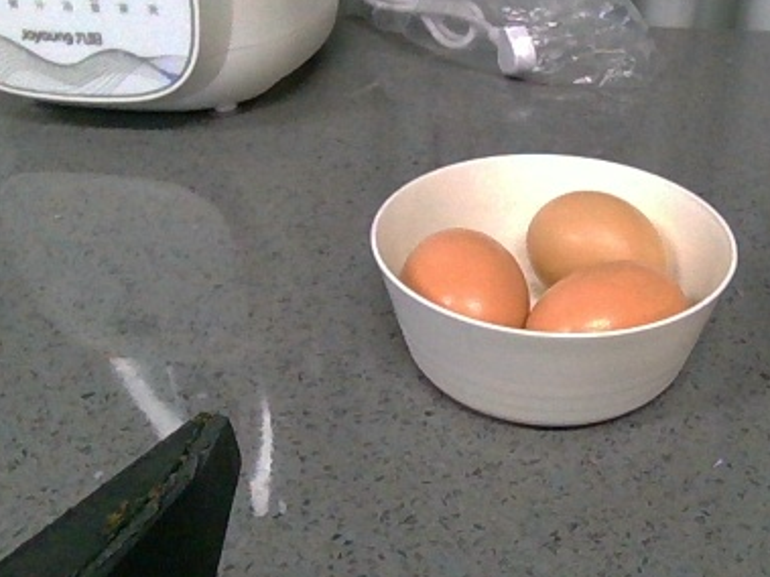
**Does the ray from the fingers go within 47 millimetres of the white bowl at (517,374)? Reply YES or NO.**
NO

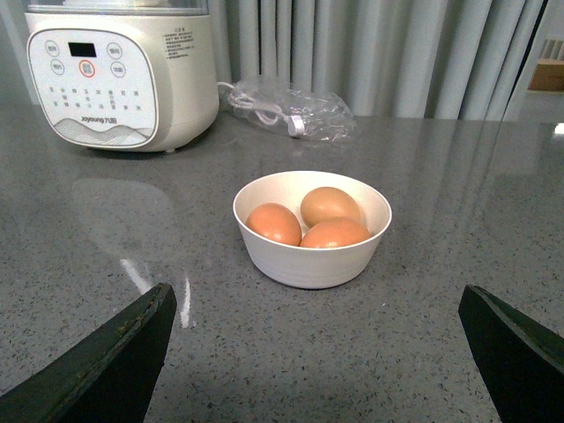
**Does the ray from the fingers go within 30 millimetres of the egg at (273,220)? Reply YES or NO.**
NO

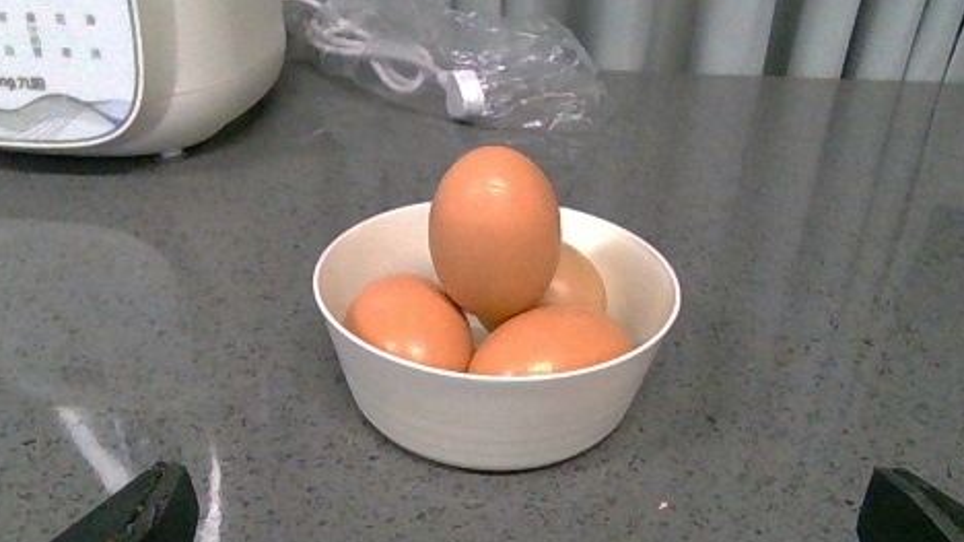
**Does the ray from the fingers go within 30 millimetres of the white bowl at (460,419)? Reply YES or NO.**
NO

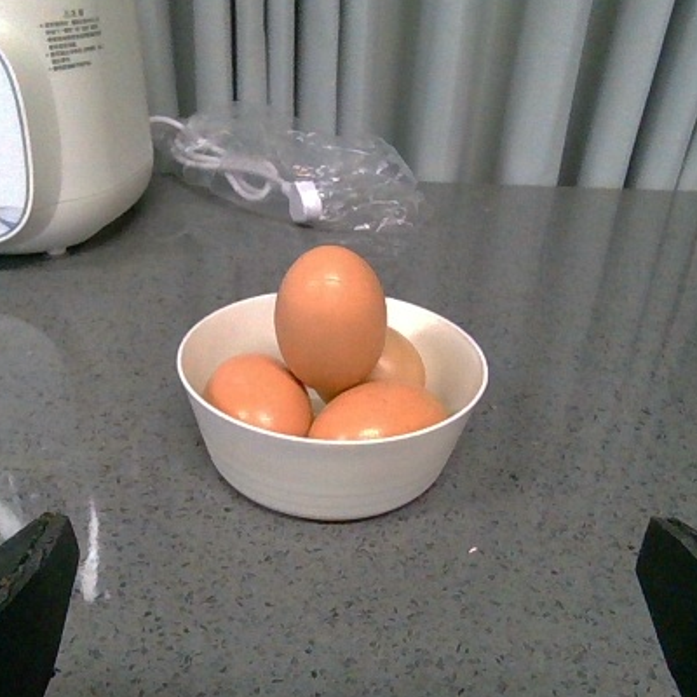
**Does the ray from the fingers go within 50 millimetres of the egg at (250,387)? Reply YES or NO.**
NO

